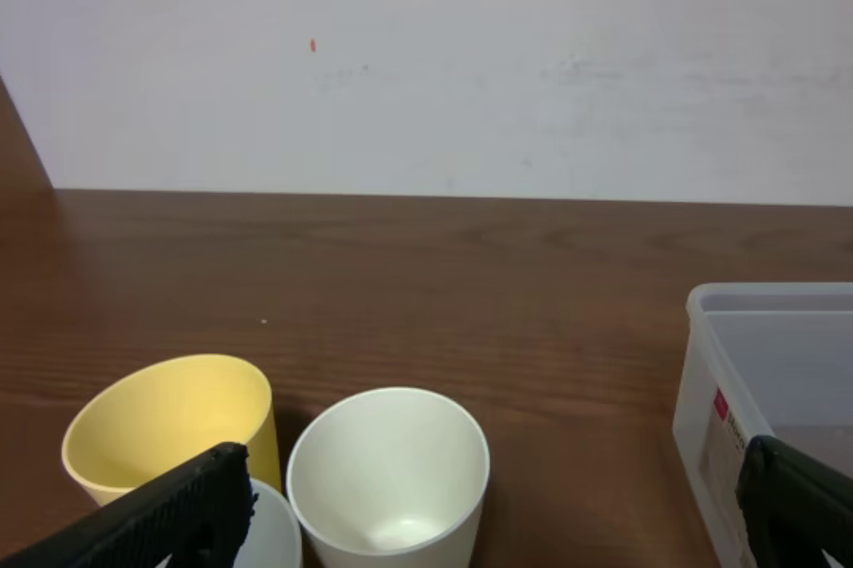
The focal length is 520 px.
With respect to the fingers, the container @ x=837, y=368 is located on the right.
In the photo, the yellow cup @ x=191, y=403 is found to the left of the gripper.
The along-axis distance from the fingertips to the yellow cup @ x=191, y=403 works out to 12.6 cm.
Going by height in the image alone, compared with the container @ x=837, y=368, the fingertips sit lower.
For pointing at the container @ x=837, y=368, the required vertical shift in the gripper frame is down.
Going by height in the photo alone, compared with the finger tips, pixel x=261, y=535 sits lower.
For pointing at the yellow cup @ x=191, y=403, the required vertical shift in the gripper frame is down.
